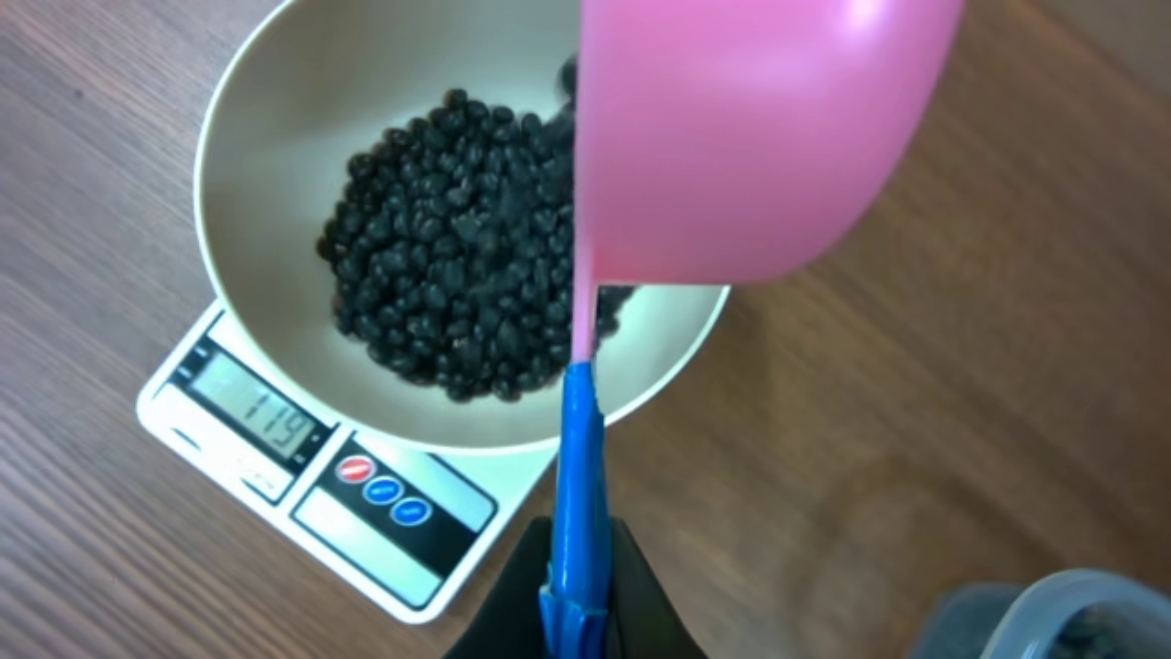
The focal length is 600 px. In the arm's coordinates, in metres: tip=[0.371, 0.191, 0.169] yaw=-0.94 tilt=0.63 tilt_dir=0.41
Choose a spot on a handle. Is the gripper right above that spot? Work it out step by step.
Handle: pixel (575, 594)
Spot straight below the gripper: (520, 479)
Offset right in the image: about -0.004 m
Offset up in the image: about -0.001 m
Image right, in the arm's axes = (cos(yaw), sin(yaw)) = (cos(-0.94), sin(-0.94)) = (0.590, -0.808)
Image up, in the arm's axes = (-sin(yaw), cos(yaw)) = (0.808, 0.590)
Move = offset right * image right + offset up * image up = -0.004 * (0.590, -0.808) + (-0.001) * (0.808, 0.590) = (-0.003, 0.003) m
Goal = tip + move = (0.371, 0.191) + (-0.003, 0.003) = (0.368, 0.194) m
Length of the move = sqrt((-0.003)^2 + 0.003^2) = 0.004 m
Lined up (within 0.02 m)? 0.004 < 0.02, so yes
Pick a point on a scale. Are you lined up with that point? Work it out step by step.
Scale: pixel (396, 511)
Spot straight below the gripper: (520, 479)
Offset right in the image: about -0.049 m
Offset up in the image: about -0.013 m
Image right, in the arm's axes = (cos(yaw), sin(yaw)) = (cos(-0.94), sin(-0.94)) = (0.590, -0.808)
Image up, in the arm's axes = (-sin(yaw), cos(yaw)) = (0.808, 0.590)
Move = offset right * image right + offset up * image up = -0.049 * (0.590, -0.808) + (-0.013) * (0.808, 0.590) = (-0.039, 0.032) m
Goal = tip + move = (0.371, 0.191) + (-0.039, 0.032) = (0.332, 0.223) m
Length of the move = sqrt((-0.039)^2 + 0.032^2) = 0.050 m
Lined up (within 0.02 m)? 0.050 >= 0.02, so no
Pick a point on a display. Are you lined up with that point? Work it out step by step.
Display: pixel (258, 409)
Spot straight below the gripper: (520, 479)
Offset right in the image: about -0.107 m
Offset up in the image: about 0.028 m
Image right, in the arm's axes = (cos(yaw), sin(yaw)) = (cos(-0.94), sin(-0.94)) = (0.590, -0.808)
Image up, in the arm's axes = (-sin(yaw), cos(yaw)) = (0.808, 0.590)
Move = offset right * image right + offset up * image up = -0.107 * (0.590, -0.808) + 0.028 * (0.808, 0.590) = (-0.041, 0.103) m
Goal = tip + move = (0.371, 0.191) + (-0.041, 0.103) = (0.330, 0.294) m
Length of the move = sqrt((-0.041)^2 + 0.103^2) = 0.111 m
Lined up (within 0.02 m)? 0.111 >= 0.02, so no
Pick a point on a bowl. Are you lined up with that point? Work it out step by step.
Bowl: pixel (348, 64)
Spot straight below the gripper: (520, 479)
Offset right in the image: about -0.068 m
Offset up in the image: about 0.146 m
Image right, in the arm's axes = (cos(yaw), sin(yaw)) = (cos(-0.94), sin(-0.94)) = (0.590, -0.808)
Image up, in the arm's axes = (-sin(yaw), cos(yaw)) = (0.808, 0.590)
Move = offset right * image right + offset up * image up = -0.068 * (0.590, -0.808) + 0.146 * (0.808, 0.590) = (0.078, 0.141) m
Goal = tip + move = (0.371, 0.191) + (0.078, 0.141) = (0.449, 0.332) m
Length of the move = sqrt(0.078^2 + 0.141^2) = 0.161 m
Lined up (within 0.02 m)? 0.161 >= 0.02, so no
